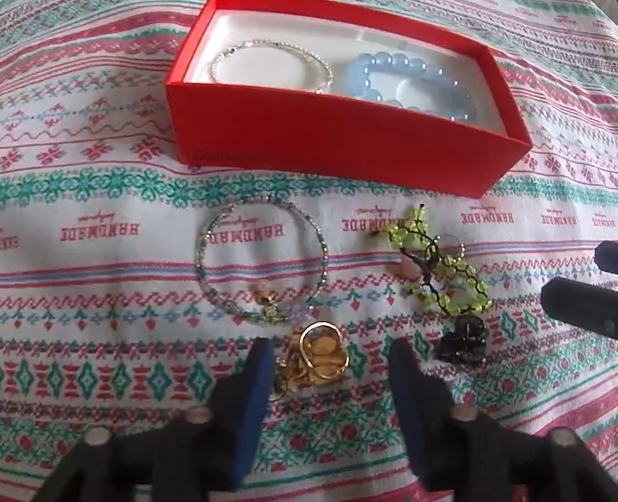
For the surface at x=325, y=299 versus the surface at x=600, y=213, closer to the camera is the surface at x=325, y=299.
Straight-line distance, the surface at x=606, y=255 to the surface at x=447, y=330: 0.110 meters.
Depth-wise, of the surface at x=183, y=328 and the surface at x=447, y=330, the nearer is the surface at x=183, y=328.
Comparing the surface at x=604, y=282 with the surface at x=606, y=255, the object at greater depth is the surface at x=604, y=282.
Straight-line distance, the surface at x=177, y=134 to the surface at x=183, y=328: 0.088 meters.
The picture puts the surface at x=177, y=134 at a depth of 0.150 meters.
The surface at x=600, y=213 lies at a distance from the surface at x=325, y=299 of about 0.250 meters.
